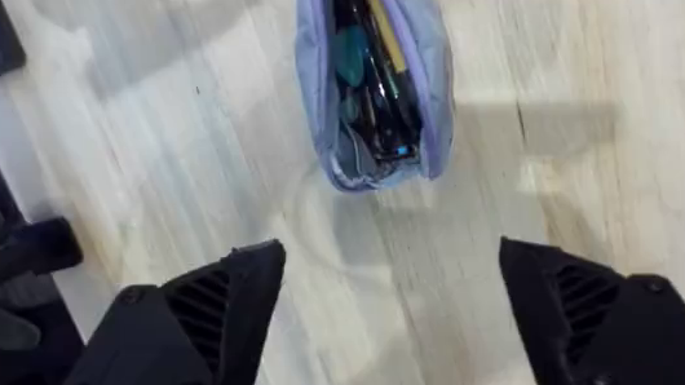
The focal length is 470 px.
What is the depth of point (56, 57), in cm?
39.2
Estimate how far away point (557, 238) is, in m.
0.393
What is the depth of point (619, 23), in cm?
34.9
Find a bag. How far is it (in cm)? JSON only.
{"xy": [362, 168], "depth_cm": 34.2}
